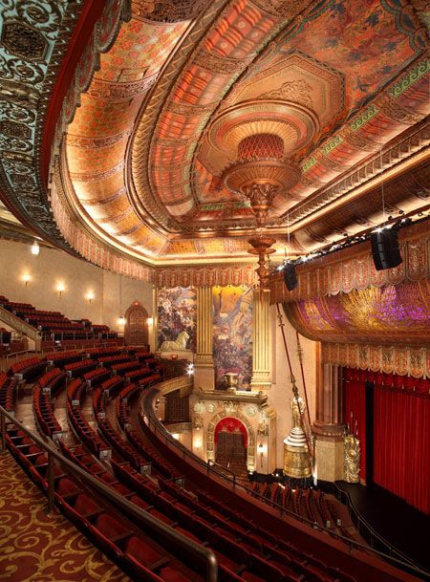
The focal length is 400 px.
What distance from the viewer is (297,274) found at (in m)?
8.83

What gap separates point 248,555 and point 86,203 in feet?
21.6

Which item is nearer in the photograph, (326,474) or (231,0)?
(231,0)

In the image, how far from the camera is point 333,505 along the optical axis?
9.43 metres

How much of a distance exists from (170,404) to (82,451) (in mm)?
8499

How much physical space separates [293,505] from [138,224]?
7.37m

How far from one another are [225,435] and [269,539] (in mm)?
7536

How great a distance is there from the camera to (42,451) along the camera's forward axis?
12.8ft

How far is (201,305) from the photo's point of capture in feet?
41.4

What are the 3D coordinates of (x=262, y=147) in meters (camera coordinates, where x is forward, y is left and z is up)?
(6.94, -0.83, 2.51)

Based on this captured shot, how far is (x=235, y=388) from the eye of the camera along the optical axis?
1204 centimetres

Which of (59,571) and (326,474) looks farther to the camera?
(326,474)

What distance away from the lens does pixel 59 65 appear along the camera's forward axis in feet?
8.59

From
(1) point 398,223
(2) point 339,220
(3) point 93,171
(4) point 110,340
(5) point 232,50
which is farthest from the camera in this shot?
(4) point 110,340

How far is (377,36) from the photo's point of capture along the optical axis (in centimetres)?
486

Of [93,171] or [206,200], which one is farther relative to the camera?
[206,200]

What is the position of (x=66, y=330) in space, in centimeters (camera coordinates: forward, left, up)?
(1358, 510, -135)

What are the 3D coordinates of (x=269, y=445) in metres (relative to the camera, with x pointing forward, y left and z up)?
(11.55, -1.60, -4.52)

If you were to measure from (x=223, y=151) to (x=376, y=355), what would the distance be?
5.37 m

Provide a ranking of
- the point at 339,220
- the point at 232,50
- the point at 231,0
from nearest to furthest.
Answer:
the point at 231,0
the point at 232,50
the point at 339,220

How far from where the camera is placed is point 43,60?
256 cm

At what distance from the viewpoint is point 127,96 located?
466 centimetres

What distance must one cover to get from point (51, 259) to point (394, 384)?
13.5 meters
